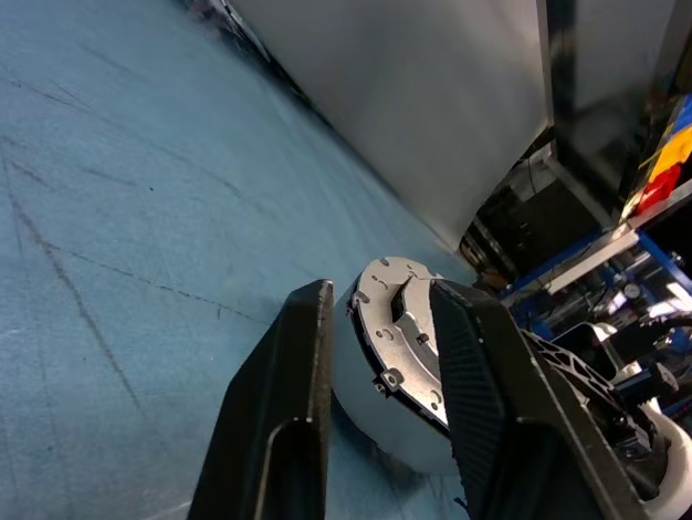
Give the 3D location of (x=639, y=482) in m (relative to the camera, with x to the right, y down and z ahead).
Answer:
(0.115, 0.087, 0.165)

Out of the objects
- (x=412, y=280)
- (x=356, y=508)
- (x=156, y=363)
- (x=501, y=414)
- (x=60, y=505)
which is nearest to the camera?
(x=501, y=414)

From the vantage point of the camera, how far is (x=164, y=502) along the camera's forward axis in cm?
9.9

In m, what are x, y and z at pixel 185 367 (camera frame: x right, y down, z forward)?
(-0.048, 0.033, 0.129)

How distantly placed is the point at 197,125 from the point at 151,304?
0.502ft

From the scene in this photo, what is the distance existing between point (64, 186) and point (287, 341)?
0.107 m

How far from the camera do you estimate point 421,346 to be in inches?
6.37

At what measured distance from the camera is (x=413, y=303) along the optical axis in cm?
17.5

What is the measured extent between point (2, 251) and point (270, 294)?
0.359 ft

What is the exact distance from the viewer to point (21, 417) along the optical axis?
0.281 feet

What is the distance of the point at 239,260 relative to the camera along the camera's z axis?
0.641ft

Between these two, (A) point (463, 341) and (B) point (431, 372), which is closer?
(A) point (463, 341)

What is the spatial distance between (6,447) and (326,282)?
7.0 centimetres

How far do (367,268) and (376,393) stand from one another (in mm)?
61

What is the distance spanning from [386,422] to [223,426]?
0.104 meters

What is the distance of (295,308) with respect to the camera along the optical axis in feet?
0.262

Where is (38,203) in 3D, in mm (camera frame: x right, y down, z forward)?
(-89, -16, 121)

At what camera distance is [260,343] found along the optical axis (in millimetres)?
78

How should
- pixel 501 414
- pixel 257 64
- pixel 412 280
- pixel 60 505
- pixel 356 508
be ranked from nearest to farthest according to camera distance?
pixel 501 414
pixel 60 505
pixel 356 508
pixel 412 280
pixel 257 64

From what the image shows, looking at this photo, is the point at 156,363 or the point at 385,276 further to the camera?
the point at 385,276

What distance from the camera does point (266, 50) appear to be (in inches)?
22.25

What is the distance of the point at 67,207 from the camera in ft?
0.424

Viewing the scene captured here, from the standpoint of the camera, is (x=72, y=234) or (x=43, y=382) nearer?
(x=43, y=382)
